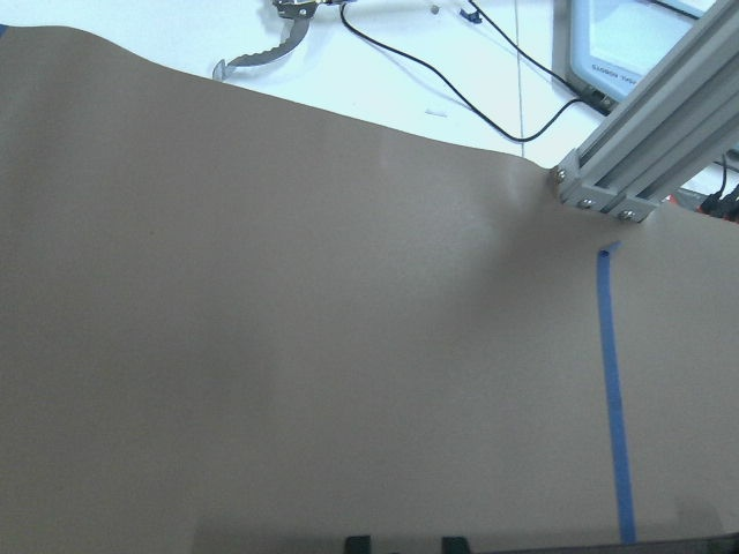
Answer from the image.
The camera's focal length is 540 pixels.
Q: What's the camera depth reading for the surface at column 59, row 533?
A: I'd say 219 mm.
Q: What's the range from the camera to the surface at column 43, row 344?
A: Approximately 248 mm.
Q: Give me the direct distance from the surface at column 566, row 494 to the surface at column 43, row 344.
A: ~272 mm
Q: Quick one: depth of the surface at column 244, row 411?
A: Maybe 260 mm.
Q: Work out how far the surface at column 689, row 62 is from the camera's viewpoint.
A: 274 mm from the camera.
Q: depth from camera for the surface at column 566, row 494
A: Its depth is about 286 mm.
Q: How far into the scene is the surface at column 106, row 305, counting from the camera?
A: Around 264 mm.
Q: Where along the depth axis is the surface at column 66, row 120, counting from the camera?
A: 301 mm, roughly.
